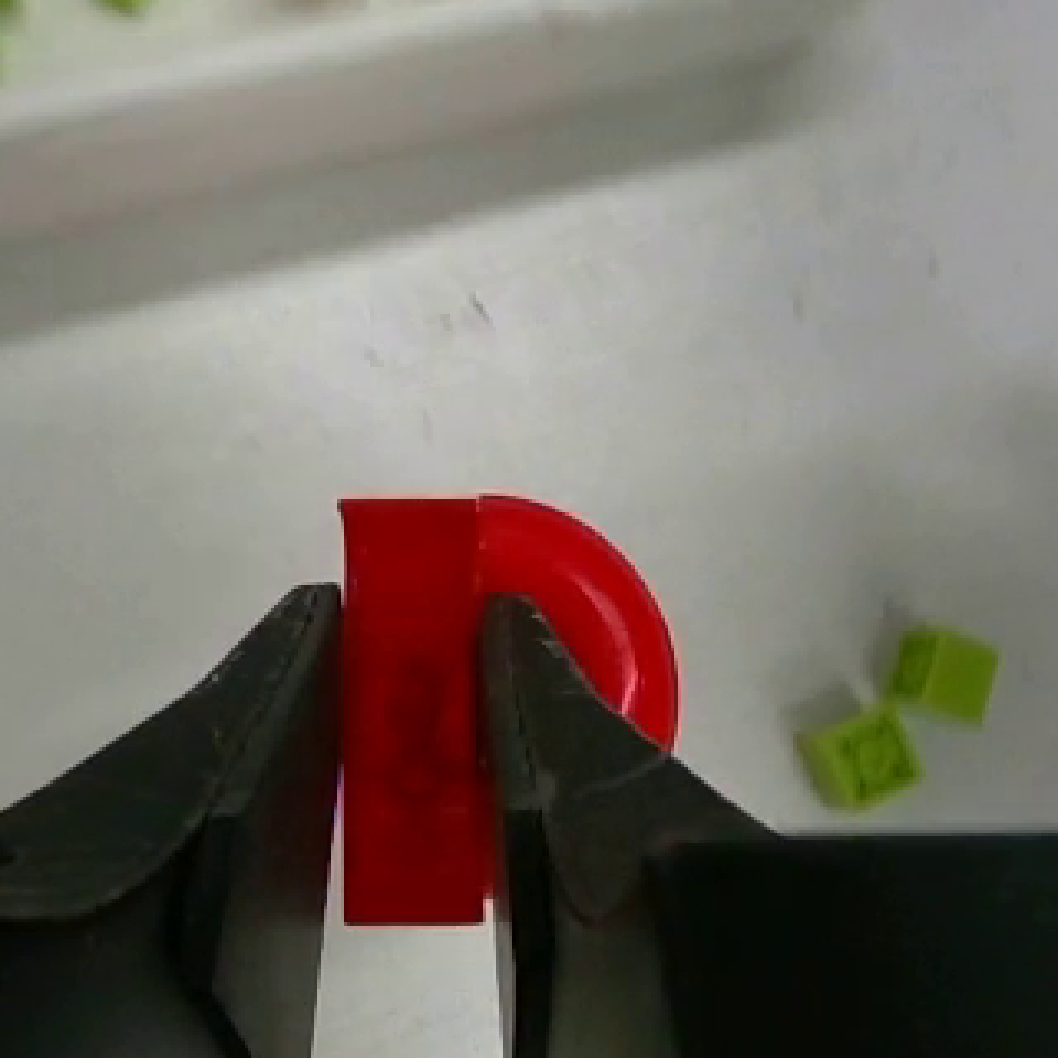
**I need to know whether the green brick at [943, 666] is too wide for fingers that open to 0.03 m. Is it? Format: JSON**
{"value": false}

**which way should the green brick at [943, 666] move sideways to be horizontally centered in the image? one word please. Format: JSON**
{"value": "left"}

